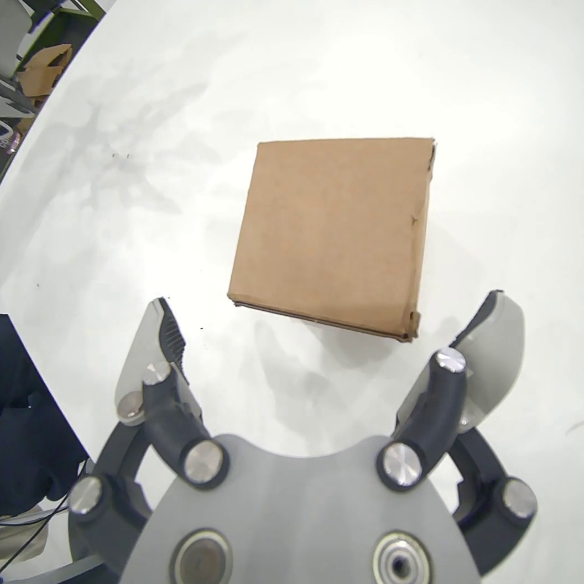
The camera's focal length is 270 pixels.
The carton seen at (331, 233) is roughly 3.3 in across.
